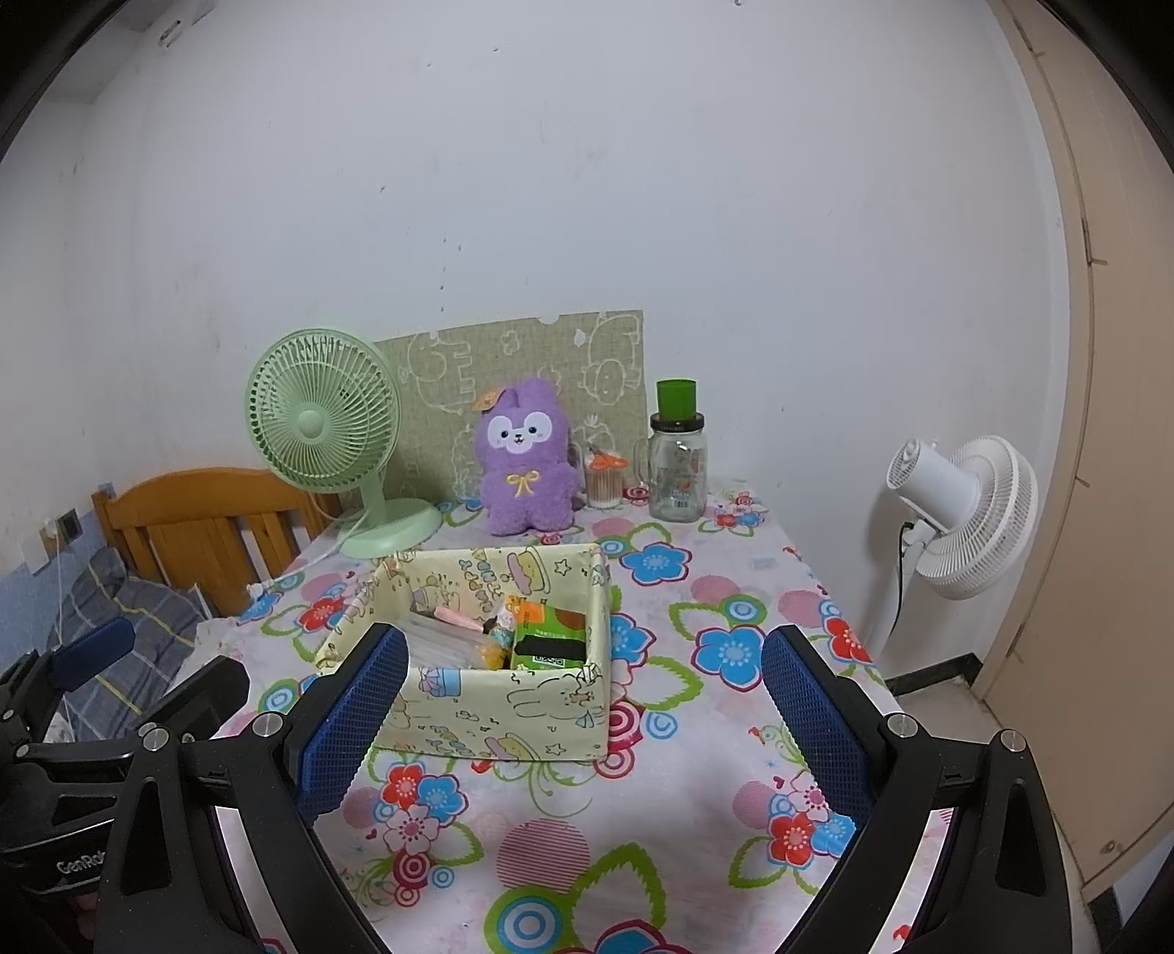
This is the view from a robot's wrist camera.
1. To pan the camera from the purple plush bunny at pixel (523,435) toward the white floor fan at pixel (963,485), which way should it turn, right or left?
Right.
2. A list of the two items meant to run from right to left was accidentally written left to right. Which item heads that mistaken list, the white floor fan at pixel (963,485) or the purple plush bunny at pixel (523,435)?
The purple plush bunny.
